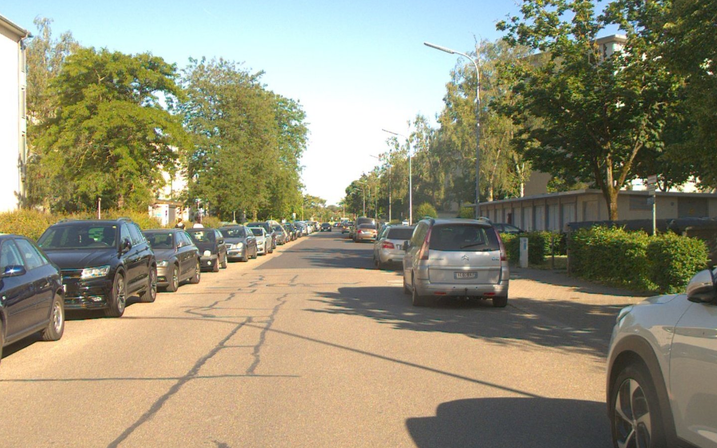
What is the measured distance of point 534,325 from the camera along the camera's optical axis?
12375 mm

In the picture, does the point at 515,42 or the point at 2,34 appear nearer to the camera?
the point at 515,42

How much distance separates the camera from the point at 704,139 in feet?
65.9

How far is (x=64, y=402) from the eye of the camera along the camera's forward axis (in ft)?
22.1

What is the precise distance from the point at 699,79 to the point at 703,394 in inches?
671

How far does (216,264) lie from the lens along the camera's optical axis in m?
26.7

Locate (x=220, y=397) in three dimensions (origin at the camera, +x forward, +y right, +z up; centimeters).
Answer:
(693, -119, -143)

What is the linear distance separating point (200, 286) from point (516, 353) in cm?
1199

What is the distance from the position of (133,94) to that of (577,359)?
3893 cm

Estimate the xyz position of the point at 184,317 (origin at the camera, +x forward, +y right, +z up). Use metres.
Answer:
(13.13, -2.87, -1.46)

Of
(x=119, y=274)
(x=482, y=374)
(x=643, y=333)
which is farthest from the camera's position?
(x=119, y=274)

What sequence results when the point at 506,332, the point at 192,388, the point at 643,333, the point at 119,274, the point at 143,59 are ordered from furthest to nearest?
the point at 143,59 → the point at 119,274 → the point at 506,332 → the point at 192,388 → the point at 643,333

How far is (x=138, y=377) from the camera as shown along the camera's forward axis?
7826 mm

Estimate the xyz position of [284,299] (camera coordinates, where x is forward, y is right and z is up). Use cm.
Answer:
(1596, -148, -144)

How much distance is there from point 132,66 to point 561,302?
31488 mm

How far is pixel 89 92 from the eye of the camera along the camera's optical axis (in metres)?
41.1

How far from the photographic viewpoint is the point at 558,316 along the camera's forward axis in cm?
1356

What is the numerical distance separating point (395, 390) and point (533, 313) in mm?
7506

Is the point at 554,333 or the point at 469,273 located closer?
the point at 554,333

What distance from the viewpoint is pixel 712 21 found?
62.5 ft

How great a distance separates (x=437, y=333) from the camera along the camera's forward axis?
1141cm

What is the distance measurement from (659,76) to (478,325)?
59.3ft
